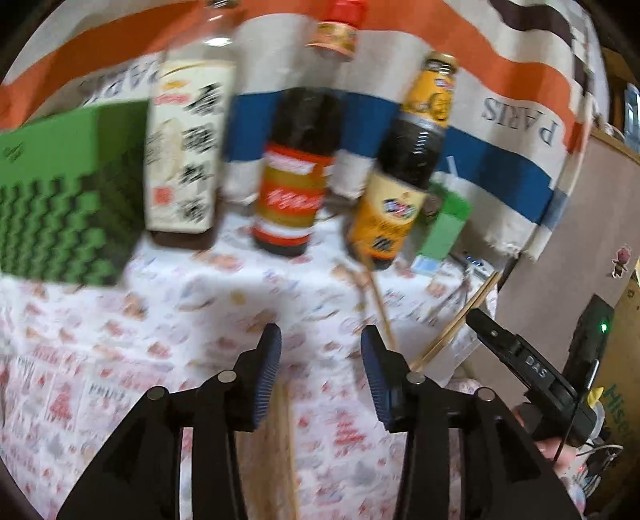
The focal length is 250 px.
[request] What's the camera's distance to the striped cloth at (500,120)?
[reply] About 21.5 cm.
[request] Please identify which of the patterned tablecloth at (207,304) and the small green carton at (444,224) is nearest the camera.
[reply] The patterned tablecloth.
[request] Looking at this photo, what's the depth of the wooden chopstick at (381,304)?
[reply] About 23.4 cm.
